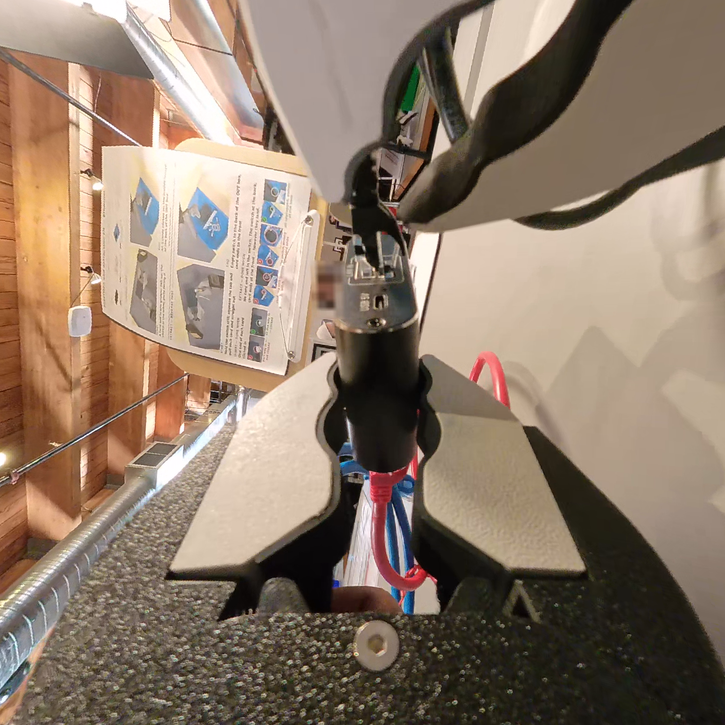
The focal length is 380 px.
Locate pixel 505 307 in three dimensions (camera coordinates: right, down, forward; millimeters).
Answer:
(92, -34, 240)

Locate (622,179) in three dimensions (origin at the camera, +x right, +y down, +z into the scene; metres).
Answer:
(0.047, -0.033, 0.069)

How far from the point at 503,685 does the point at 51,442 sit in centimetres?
437.4

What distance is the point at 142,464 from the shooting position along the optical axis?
411.7cm

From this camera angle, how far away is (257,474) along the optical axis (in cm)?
8.0

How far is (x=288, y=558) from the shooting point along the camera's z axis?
0.064m

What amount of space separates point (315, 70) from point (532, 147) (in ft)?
0.123

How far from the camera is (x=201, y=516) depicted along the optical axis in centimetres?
7.0

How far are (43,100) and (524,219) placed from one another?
4032 mm

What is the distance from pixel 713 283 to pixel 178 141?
6.348 meters

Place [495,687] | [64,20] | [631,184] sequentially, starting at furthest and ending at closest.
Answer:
[64,20], [631,184], [495,687]

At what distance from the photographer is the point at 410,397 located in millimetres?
109

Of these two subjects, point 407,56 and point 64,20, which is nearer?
point 407,56

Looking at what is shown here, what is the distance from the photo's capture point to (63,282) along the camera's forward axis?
3160 millimetres

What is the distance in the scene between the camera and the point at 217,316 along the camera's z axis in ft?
1.959

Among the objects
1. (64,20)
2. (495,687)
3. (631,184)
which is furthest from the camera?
(64,20)

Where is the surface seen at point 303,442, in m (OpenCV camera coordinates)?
(-0.013, 0.019, 0.088)

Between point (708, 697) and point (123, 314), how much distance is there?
804 mm

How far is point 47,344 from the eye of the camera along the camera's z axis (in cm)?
323.8

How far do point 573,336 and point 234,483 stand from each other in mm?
154

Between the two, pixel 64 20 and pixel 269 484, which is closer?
pixel 269 484

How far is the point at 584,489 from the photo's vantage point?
0.240 ft
